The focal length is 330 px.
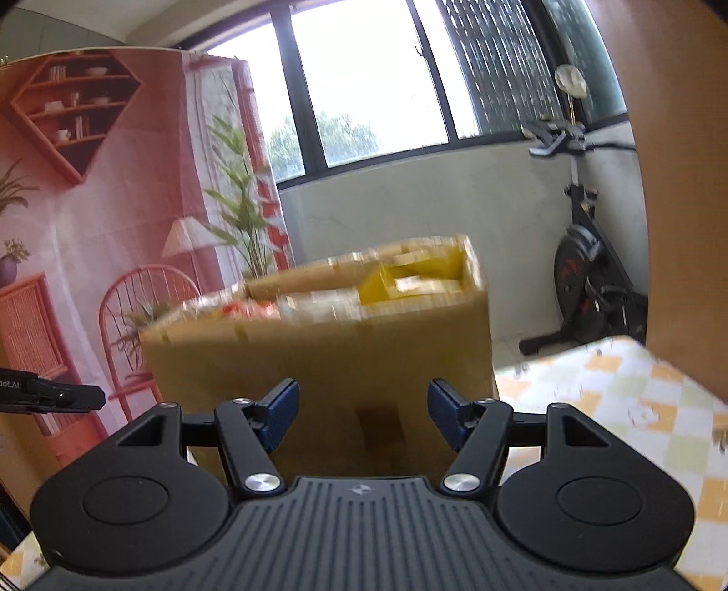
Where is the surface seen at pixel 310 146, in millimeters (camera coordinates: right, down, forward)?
(-271, -846, 1684)

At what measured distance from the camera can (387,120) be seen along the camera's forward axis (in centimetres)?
160.6

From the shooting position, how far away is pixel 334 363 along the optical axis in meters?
0.205

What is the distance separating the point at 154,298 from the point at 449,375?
1.078m

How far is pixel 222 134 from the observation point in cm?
119.3

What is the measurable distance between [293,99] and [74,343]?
1604 millimetres

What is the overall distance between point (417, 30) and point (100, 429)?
2.308m

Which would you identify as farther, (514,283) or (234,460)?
(514,283)

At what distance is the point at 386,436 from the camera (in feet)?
0.703

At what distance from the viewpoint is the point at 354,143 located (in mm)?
1664

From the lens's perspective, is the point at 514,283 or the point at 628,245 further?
the point at 514,283

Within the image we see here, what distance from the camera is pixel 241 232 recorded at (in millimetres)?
1282

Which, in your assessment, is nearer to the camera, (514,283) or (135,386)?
(135,386)

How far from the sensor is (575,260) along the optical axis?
1.176 m

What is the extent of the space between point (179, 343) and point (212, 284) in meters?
1.012

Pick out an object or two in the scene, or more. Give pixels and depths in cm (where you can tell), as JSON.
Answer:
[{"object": "red printed backdrop", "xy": [105, 218], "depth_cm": 82.9}, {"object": "yellow packet", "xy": [409, 275]}, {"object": "exercise bike", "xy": [587, 263], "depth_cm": 105.3}]

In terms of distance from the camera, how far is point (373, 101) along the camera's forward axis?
1.586 meters

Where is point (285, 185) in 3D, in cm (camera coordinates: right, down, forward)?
(-40.8, -63.9, 173.7)
